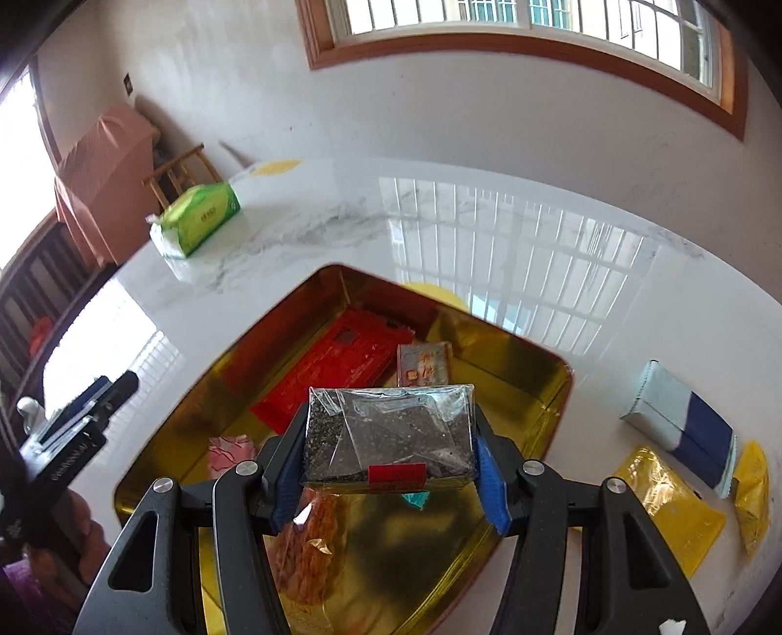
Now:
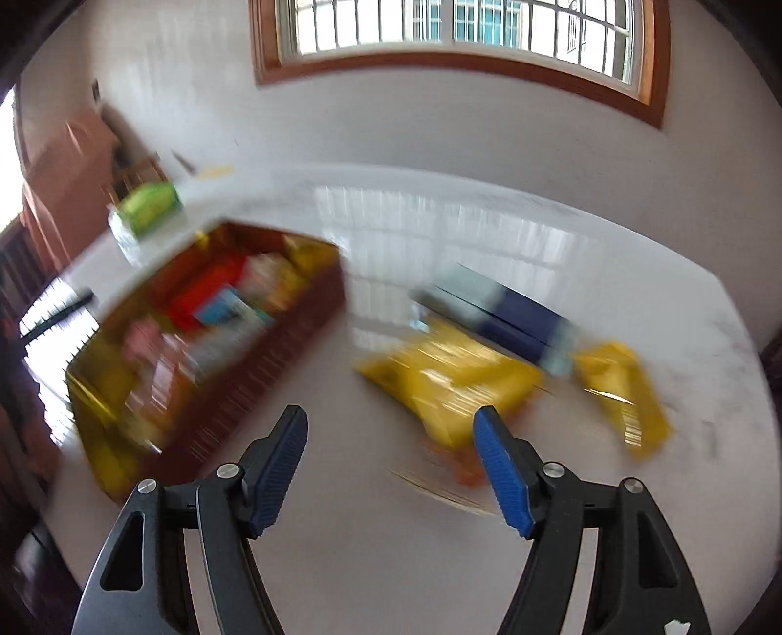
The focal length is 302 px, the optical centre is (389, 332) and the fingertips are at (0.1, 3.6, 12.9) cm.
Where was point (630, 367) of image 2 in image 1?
[765, 478]
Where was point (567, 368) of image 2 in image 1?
[729, 487]
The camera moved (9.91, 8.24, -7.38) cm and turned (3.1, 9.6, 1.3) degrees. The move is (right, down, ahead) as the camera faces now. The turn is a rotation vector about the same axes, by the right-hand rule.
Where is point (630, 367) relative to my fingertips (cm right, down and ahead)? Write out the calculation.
Same point in image 1: (765, 478)
Lens distortion: too large to triangulate
Depth ≈ 16.9 cm
Right of the camera ≈ 17.9 cm
Down from the camera ≈ 2.6 cm
From the fingertips = (right, down, depth) − fingertips = (17.9, 2.6, 16.9) − (0.1, 3.6, 12.9) = (17.8, -1.0, 4.0) cm
Is that point where the fingertips would close? no
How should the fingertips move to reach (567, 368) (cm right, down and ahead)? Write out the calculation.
Same point in image 1: (729, 487)
Lens distortion: too large to triangulate
Depth ≈ 17.8 cm
Right of the camera ≈ 12.1 cm
Down from the camera ≈ 2.4 cm
From the fingertips = (right, down, depth) − fingertips = (12.1, 2.4, 17.8) − (0.1, 3.6, 12.9) = (12.0, -1.2, 4.9) cm
Is that point where the fingertips would close? no
